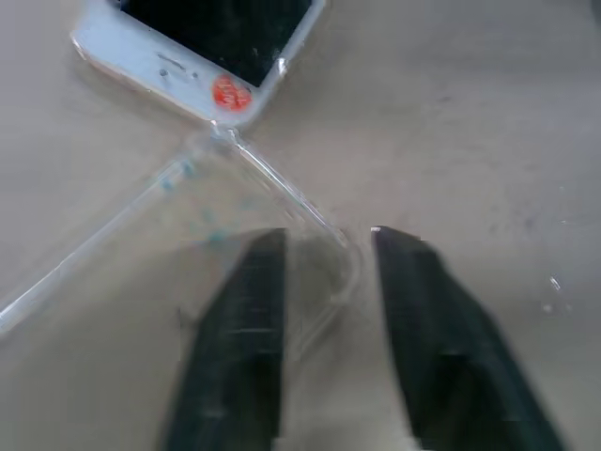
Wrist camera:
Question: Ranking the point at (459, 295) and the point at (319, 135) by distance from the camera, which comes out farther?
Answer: Comparing how far the point at (459, 295) and the point at (319, 135) are from the camera, the farther is the point at (319, 135).

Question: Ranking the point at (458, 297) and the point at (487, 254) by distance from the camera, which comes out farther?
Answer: Comparing how far the point at (458, 297) and the point at (487, 254) are from the camera, the farther is the point at (487, 254).

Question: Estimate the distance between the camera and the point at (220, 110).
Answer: The point at (220, 110) lies at roughly 10.6cm from the camera.

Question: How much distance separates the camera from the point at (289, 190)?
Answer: From where the picture was taken, the point at (289, 190) is about 11.0cm away.

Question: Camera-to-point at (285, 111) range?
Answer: From the lens, the point at (285, 111) is about 11.6cm away.

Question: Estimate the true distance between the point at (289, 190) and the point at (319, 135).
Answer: The estimated distance from the point at (319, 135) to the point at (289, 190) is 2.1cm.

